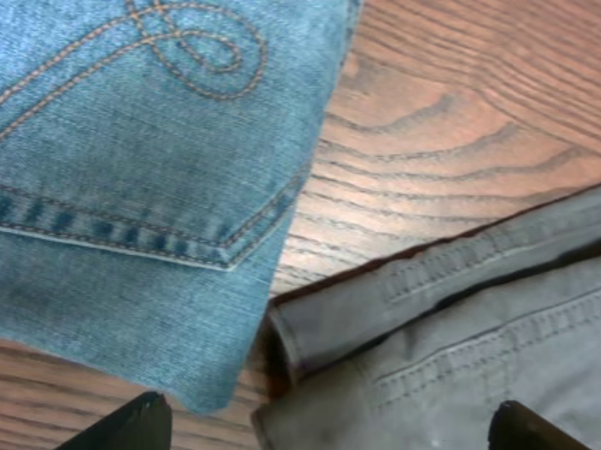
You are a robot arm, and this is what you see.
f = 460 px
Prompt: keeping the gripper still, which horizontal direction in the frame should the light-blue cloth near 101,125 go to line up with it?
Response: right

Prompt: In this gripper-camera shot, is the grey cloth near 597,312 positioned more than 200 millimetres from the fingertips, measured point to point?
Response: nope

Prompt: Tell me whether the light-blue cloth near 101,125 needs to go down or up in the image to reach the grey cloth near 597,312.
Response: down

